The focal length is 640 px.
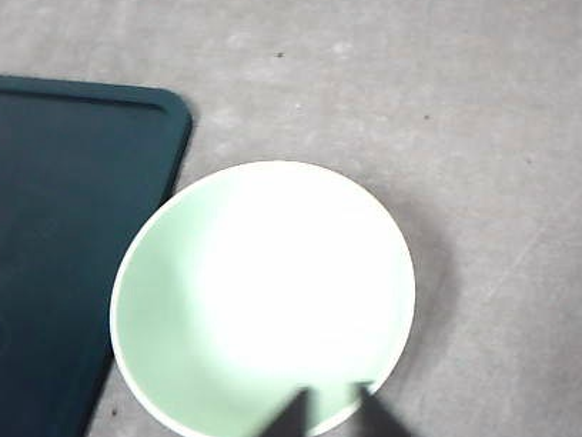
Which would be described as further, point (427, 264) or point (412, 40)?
point (412, 40)

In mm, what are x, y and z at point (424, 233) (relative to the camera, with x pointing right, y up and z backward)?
(73, -8, -347)

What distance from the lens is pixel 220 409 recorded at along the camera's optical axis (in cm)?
30.7

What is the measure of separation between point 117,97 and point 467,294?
247 millimetres

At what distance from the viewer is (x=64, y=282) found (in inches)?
14.34

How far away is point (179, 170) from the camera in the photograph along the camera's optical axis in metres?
0.394

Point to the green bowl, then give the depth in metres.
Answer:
(264, 303), 0.344 metres

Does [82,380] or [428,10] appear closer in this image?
[82,380]

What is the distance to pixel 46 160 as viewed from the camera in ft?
1.336

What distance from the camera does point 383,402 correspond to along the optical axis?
1.009 ft

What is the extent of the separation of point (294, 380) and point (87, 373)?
0.347ft

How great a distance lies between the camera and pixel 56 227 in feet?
1.253

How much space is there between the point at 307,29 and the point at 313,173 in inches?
6.24

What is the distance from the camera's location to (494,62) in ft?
1.294

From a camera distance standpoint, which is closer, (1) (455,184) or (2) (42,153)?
(1) (455,184)

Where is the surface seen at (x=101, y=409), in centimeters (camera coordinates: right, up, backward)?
(-9.5, -9.7, -33.0)

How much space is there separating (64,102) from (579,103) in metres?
0.317

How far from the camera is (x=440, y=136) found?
0.375 metres
